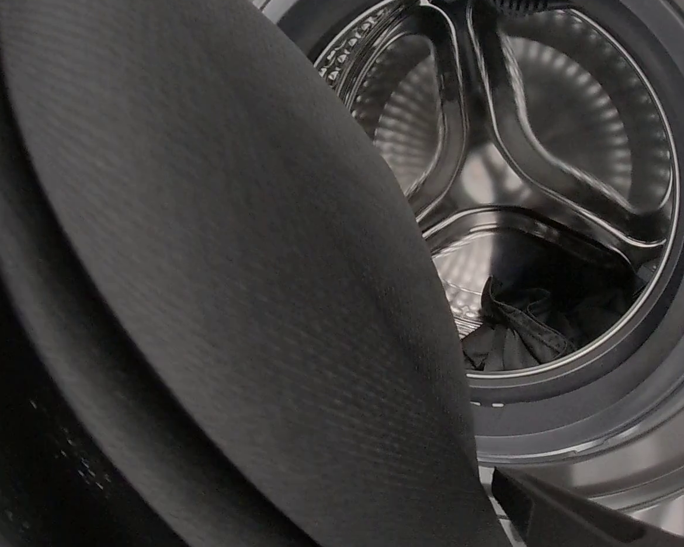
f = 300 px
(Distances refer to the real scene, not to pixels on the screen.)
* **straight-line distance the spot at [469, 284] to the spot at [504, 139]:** 218 millimetres
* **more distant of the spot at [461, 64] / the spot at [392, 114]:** the spot at [392, 114]
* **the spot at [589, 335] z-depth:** 260 millimetres
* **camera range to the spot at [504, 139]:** 329 millimetres
